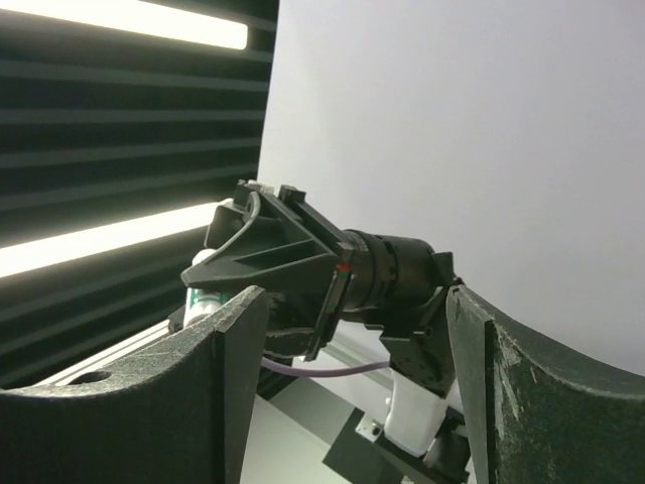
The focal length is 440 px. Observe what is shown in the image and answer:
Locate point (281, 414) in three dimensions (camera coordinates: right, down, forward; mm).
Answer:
(-342, 1477, 3753)

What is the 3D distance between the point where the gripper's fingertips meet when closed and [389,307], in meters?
0.20

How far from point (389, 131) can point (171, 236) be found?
213.3 cm

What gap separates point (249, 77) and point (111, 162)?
2.871 feet

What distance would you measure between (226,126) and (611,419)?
2642 millimetres

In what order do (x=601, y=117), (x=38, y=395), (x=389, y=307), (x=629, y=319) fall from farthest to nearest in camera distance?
1. (x=629, y=319)
2. (x=601, y=117)
3. (x=389, y=307)
4. (x=38, y=395)

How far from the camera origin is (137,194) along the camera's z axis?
90.71 inches

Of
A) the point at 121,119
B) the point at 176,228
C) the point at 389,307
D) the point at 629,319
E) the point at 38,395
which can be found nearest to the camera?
the point at 38,395

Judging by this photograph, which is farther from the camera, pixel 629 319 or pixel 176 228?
pixel 176 228

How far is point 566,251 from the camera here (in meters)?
0.60

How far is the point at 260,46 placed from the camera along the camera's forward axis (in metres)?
2.47

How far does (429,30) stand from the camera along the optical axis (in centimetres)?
62.9

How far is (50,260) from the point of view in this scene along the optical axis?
6.820 ft

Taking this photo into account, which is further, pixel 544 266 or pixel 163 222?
pixel 163 222

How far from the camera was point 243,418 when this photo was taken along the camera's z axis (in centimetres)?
12.0

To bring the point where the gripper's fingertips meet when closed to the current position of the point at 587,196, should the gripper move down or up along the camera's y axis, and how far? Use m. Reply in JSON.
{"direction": "up", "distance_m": 0.090}

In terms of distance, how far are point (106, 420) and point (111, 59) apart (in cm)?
226.1

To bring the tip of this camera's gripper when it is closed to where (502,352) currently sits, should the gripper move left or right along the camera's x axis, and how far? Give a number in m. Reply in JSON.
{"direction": "right", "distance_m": 0.028}

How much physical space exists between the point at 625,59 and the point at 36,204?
2174 millimetres

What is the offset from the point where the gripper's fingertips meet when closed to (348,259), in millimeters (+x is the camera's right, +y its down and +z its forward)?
(4, -18, 110)

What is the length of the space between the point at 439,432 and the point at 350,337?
39.5 centimetres

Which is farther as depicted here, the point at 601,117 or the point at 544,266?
the point at 544,266

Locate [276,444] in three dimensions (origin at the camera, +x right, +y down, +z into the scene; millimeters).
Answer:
(-365, 1632, 3541)

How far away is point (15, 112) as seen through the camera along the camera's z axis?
1.81 meters

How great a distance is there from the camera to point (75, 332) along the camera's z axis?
242.4 centimetres

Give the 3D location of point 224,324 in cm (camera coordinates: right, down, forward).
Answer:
(-2.6, 2.2, 11.8)

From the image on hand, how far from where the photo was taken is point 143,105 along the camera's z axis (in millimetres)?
2169
